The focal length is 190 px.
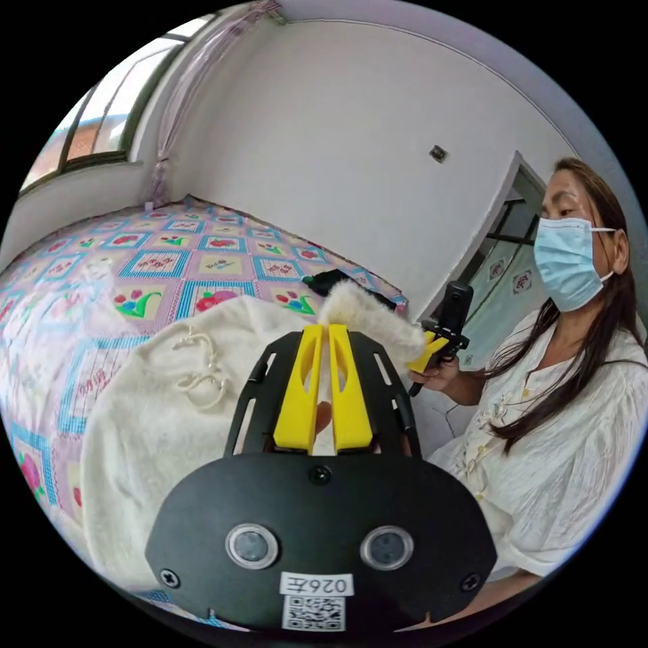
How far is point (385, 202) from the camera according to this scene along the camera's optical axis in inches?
34.13

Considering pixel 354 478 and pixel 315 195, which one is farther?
pixel 315 195

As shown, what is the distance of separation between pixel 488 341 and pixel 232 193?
265.3cm

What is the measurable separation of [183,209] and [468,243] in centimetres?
185.2

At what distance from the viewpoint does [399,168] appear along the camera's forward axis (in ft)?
2.44

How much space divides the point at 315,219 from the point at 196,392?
1079 millimetres

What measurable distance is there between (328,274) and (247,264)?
320 mm

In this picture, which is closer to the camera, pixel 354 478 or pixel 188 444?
pixel 354 478

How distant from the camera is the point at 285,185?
0.93m

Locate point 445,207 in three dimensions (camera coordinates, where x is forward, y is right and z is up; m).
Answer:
(0.785, 0.642, 0.664)

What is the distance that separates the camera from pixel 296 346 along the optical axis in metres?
0.10

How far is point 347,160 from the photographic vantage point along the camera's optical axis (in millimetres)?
786

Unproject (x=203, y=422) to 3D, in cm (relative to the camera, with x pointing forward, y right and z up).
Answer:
(21.8, -17.8, -13.2)

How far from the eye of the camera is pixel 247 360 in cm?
33.8

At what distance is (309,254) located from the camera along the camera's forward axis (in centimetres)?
101.5

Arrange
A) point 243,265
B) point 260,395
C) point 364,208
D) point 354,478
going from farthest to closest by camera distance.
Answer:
point 364,208
point 243,265
point 260,395
point 354,478

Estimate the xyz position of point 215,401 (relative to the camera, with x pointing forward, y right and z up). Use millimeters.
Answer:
(249, -172, -109)

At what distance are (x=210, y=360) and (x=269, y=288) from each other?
34.7 centimetres

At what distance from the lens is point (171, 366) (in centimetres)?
25.8

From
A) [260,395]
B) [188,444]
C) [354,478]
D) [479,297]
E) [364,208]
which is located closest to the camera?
[354,478]

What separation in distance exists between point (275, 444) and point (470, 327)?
106.86 inches

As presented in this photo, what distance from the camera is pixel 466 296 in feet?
0.79

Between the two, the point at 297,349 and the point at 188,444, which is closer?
the point at 297,349
